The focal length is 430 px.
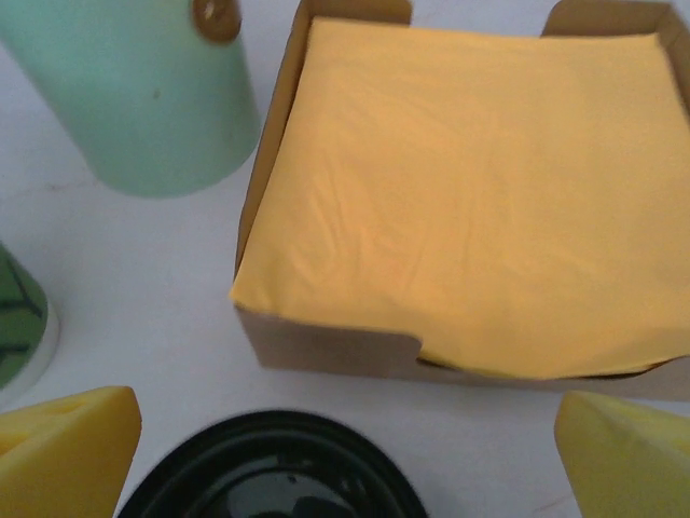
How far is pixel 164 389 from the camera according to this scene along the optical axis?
17.6 centimetres

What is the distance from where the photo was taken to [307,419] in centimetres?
12.7

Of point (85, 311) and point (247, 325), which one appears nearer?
point (247, 325)

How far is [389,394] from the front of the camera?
176 millimetres

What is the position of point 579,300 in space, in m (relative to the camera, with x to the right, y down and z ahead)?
(0.085, 0.015, 0.151)

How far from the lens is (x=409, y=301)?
14.4 centimetres

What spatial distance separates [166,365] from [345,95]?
153mm

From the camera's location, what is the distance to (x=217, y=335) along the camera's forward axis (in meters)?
0.189

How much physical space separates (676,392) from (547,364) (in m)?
0.067

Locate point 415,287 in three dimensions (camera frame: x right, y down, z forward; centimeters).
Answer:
(2.5, 1.0, 14.9)

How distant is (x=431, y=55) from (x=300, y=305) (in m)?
0.172

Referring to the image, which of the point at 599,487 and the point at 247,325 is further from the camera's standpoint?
the point at 247,325

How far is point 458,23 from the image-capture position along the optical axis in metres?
0.327

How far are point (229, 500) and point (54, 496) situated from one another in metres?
0.065

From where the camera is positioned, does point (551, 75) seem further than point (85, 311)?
Yes

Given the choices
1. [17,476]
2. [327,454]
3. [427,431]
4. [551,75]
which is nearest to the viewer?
[17,476]

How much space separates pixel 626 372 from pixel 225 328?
6.26 inches

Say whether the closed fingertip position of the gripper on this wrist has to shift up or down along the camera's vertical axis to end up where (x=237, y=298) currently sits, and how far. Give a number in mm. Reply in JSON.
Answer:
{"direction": "up", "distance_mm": 21}

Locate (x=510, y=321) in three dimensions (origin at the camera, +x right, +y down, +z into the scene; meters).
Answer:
(0.059, 0.022, 0.148)

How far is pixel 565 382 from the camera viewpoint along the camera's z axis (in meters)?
0.164

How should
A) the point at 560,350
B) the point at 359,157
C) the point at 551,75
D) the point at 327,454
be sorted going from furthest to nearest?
the point at 551,75 > the point at 359,157 > the point at 560,350 > the point at 327,454

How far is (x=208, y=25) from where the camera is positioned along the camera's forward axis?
7.01 inches

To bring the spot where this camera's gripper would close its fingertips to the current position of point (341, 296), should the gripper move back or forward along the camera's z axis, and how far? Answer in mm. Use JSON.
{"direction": "forward", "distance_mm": 46}

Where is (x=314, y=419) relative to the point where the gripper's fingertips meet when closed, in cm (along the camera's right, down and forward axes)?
(-1.0, 1.4, 3.3)

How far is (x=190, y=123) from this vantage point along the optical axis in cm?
20.3

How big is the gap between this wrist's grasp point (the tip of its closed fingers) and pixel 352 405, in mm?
84

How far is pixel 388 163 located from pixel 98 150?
143mm
